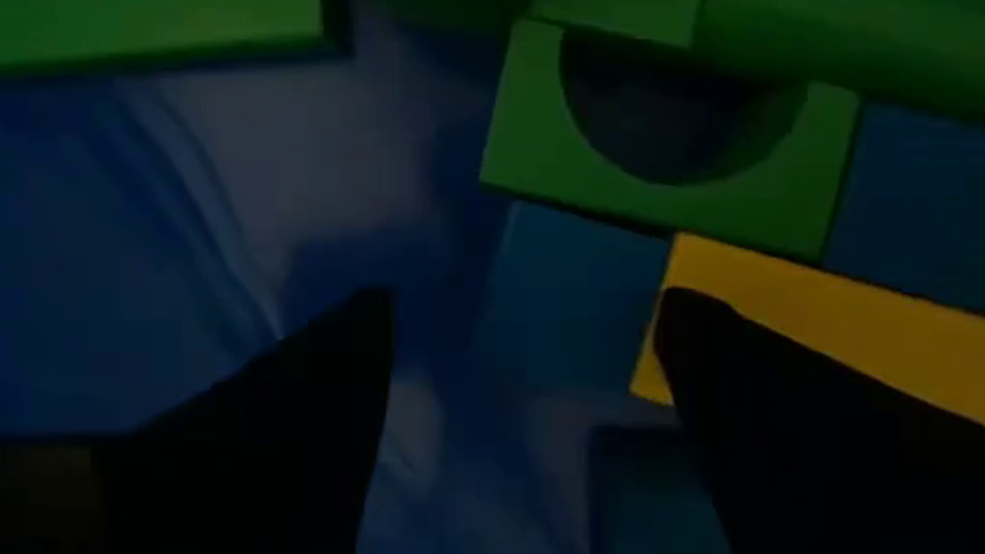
**Question:** For alignment with the square yellow brick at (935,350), how should the TCP move sideways and vertically in the tool frame?
**Answer:** 6.5 cm right and 0.2 cm down

**Question:** If you want to line up with the blue block at (939,182), is it a left or a right move?
**Answer:** right

